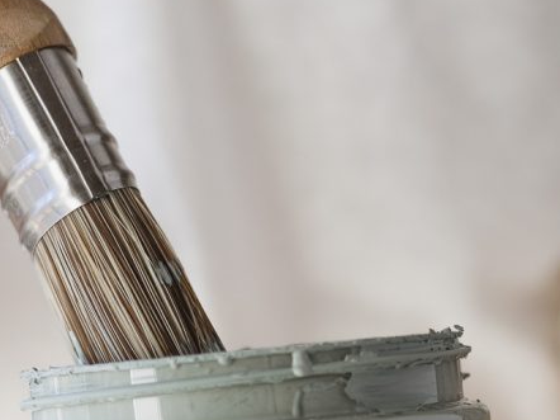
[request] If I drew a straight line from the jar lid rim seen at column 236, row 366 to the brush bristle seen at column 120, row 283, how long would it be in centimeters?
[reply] 3.6 cm.
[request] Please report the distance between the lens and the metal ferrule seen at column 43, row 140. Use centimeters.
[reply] 37.4 cm.
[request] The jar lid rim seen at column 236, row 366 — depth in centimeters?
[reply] 35.5 cm.
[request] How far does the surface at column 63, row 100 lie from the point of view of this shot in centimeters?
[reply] 37.7 cm.
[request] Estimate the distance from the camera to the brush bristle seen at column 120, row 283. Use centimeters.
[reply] 37.7 cm.
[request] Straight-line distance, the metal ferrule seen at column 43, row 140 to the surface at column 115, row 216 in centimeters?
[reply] 2.0 cm.
